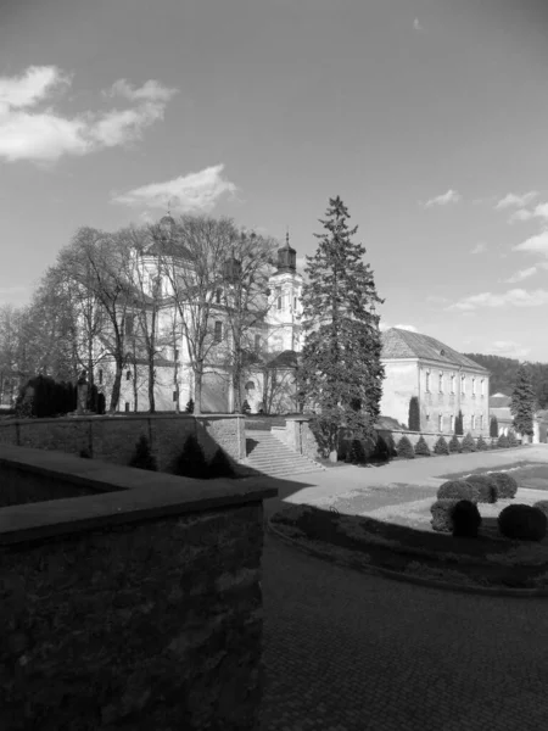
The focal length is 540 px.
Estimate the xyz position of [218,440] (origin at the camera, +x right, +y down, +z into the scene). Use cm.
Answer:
(-236, 319, 2292)

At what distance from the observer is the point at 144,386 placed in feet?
133

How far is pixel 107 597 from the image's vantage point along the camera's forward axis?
335 cm

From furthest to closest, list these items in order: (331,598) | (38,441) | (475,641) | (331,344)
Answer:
(331,344) → (38,441) → (331,598) → (475,641)

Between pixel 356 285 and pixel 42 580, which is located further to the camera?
pixel 356 285

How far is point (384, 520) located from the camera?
542 inches

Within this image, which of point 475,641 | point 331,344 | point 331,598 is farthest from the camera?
point 331,344

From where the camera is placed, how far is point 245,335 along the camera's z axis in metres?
31.1

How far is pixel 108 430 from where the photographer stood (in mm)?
19328

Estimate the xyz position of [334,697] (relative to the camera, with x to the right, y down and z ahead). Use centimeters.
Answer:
(61, 333, 540)

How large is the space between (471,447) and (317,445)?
17328 millimetres

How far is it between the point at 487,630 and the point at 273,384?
3291 cm

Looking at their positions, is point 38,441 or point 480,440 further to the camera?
point 480,440

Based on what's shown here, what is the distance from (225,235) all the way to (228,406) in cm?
1724

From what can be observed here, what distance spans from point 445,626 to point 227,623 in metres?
4.76

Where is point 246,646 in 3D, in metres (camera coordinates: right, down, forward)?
(-0.21, 2.11, 4.04)

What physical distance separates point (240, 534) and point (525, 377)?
56.5m

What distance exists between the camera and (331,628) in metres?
7.13

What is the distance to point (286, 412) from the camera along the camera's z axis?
41.1m

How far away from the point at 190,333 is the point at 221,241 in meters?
5.53

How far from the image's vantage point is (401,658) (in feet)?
20.7

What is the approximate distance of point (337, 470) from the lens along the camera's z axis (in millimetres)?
24641

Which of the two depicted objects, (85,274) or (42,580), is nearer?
(42,580)
